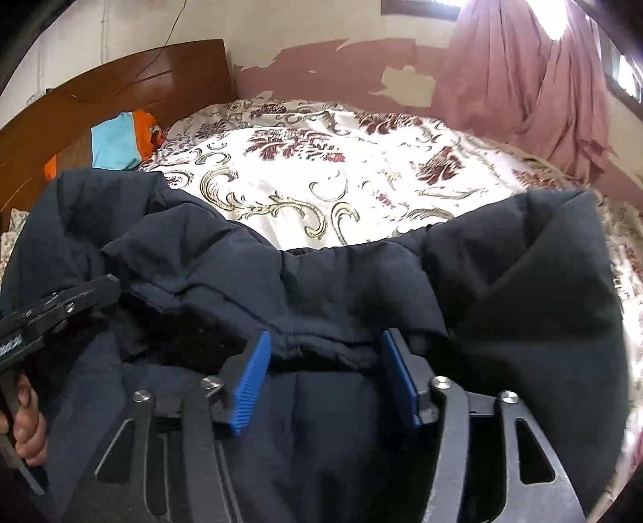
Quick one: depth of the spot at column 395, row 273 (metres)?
approx. 0.132 m

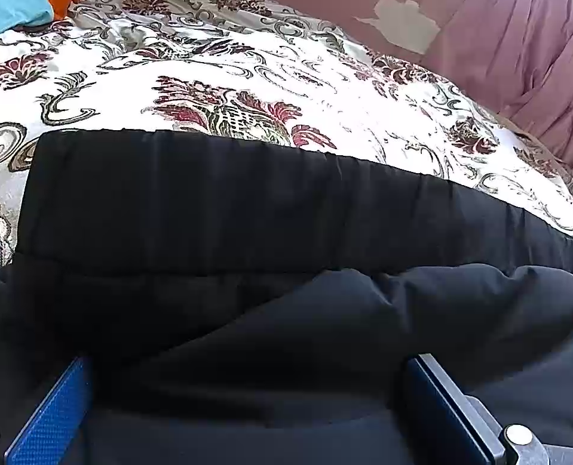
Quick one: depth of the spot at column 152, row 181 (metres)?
approx. 0.099 m

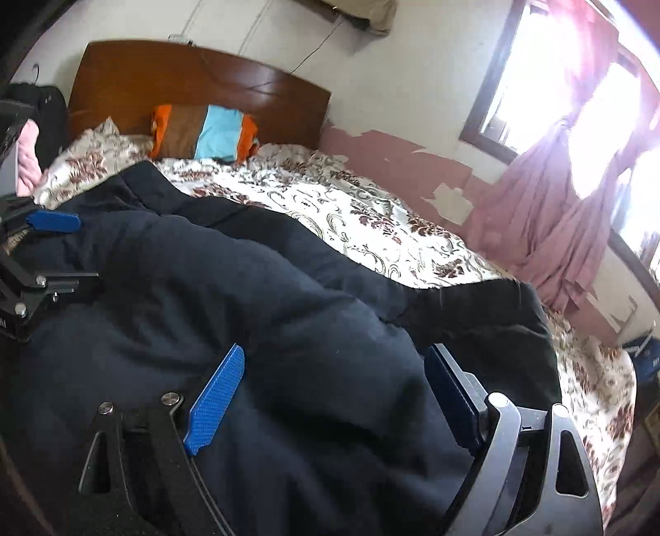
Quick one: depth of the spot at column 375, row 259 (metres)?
approx. 0.516 m

